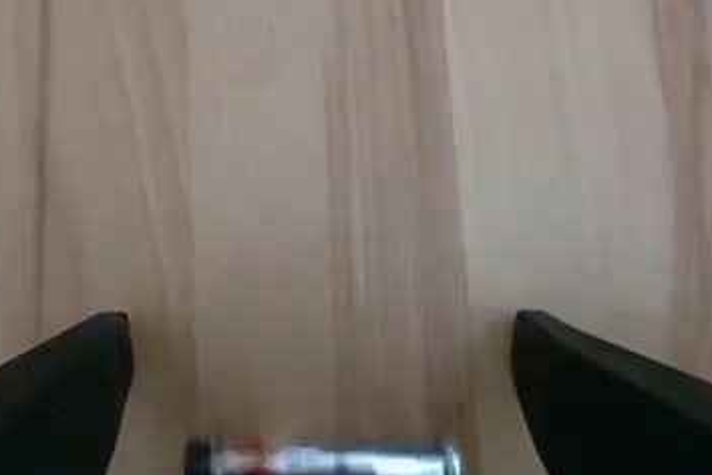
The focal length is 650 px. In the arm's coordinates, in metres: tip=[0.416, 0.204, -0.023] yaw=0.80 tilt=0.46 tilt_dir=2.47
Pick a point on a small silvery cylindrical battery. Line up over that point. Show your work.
Small silvery cylindrical battery: at (252, 471)
Where the gripper would land: (326, 330)
Error right in the picture ≈ -0.011 m
Error up in the picture ≈ -0.018 m
Picture right, in the arm's axes = (cos(yaw), sin(yaw)) = (cos(0.80), sin(0.80)) = (0.697, 0.717)
Picture up, in the arm's axes = (-sin(yaw), cos(yaw)) = (-0.717, 0.697)
Move = error right × picture right + error up × picture up = -0.011 × (0.697, 0.717) + (-0.018) × (-0.717, 0.697) = (0.005, -0.020) m
Target = tip + move = (0.416, 0.204) + (0.005, -0.020) = (0.421, 0.184) m
Distance to move = √(0.005² + (-0.020)²) = 0.021 m
Lined up to begin with (within 0.02 m)? 0.021 ≥ 0.02, so no
